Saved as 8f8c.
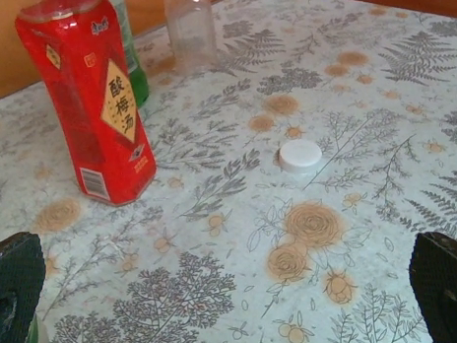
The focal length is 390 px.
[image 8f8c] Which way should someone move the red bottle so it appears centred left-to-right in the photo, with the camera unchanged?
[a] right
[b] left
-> [a] right
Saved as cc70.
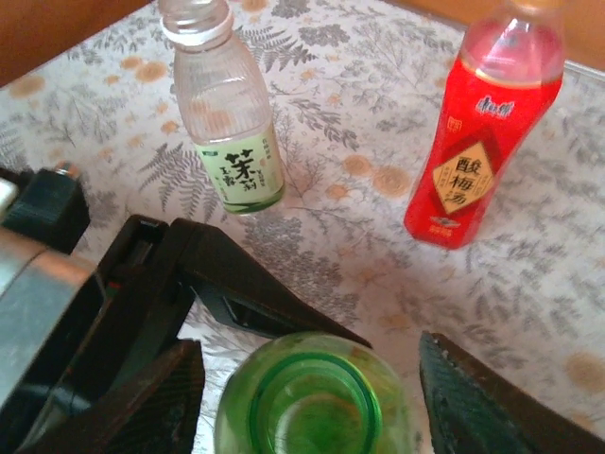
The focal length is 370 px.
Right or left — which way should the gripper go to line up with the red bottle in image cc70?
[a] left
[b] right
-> [b] right
